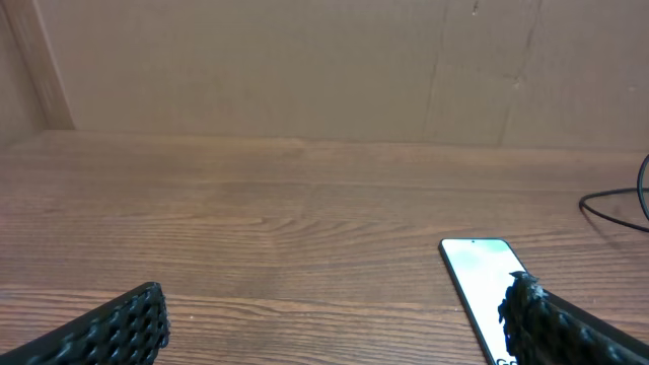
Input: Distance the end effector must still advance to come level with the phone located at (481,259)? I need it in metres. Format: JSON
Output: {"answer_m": 0.200}
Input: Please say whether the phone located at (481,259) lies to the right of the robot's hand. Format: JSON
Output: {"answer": true}
